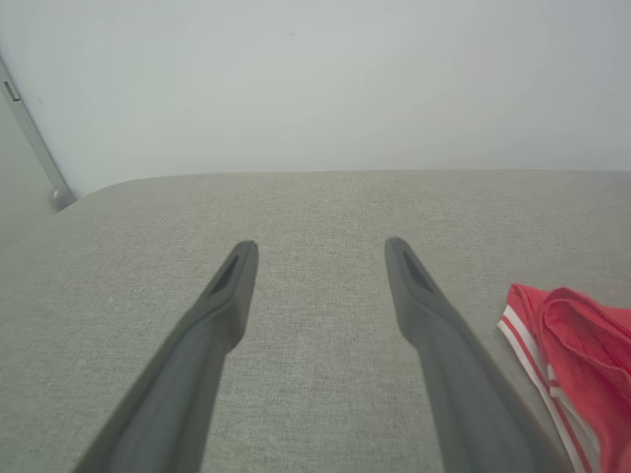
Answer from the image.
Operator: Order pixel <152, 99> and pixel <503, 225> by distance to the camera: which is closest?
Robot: pixel <503, 225>
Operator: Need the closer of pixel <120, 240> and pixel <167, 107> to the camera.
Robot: pixel <120, 240>
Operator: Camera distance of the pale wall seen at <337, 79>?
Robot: 54.7 cm
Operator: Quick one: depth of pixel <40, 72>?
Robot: 61.7 cm
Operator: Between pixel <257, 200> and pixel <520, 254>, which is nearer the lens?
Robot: pixel <520, 254>
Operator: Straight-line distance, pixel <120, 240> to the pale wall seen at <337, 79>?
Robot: 42.2 cm
